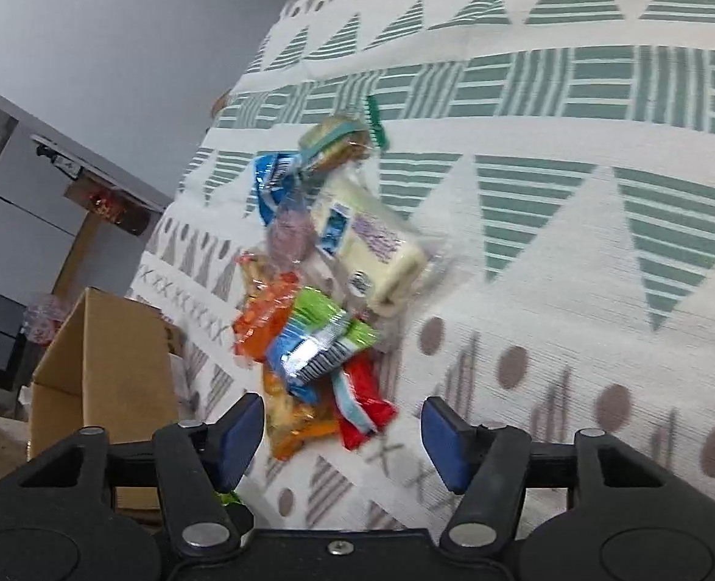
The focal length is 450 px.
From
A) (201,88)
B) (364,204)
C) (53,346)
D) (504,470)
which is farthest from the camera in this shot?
(201,88)

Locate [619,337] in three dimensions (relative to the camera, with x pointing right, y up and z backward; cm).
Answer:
(10.1, -1.8, -15.3)

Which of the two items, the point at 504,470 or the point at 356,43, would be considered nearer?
the point at 504,470

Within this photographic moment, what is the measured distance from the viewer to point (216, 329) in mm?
346

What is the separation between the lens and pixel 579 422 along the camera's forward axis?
5.91 inches

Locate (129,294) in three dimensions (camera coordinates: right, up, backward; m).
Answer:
(-0.257, -0.004, -0.468)

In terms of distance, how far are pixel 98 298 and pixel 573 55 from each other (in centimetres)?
38.0

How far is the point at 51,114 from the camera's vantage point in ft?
3.37

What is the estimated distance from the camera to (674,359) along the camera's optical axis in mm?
134

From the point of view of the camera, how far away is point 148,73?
3.931ft

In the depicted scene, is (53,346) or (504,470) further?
(53,346)

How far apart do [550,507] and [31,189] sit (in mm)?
2622

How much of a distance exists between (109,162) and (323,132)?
46.73 inches

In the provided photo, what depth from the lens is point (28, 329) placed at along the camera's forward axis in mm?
1872

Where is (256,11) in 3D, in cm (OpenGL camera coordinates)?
(-35.4, 100.3, -137.9)

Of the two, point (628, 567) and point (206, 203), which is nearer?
point (628, 567)

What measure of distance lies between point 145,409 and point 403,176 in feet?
0.77

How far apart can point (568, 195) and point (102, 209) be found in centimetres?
178.1

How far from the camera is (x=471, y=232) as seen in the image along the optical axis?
0.22 meters

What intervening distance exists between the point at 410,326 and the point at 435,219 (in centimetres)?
6.2

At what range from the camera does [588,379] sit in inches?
6.07

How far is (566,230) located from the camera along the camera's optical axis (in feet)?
0.61

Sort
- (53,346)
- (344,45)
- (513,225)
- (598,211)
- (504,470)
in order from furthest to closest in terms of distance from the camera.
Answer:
(344,45), (53,346), (513,225), (598,211), (504,470)
